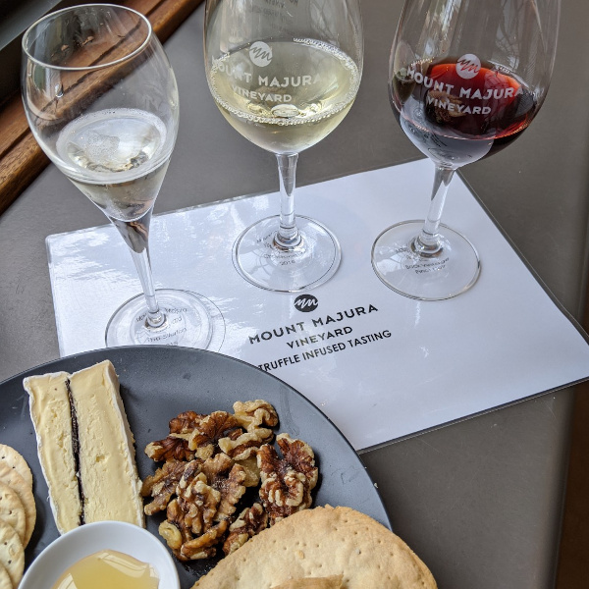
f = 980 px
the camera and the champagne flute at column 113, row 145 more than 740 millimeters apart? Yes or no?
No
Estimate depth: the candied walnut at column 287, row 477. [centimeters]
It's 45.9 centimeters away.
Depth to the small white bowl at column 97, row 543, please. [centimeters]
Depth: 43.5 centimeters.
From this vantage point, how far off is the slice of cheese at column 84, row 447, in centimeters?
About 48.7 centimeters from the camera.
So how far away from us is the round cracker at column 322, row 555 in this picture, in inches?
Roughly 16.9 inches.
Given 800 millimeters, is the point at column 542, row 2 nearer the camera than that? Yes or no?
Yes
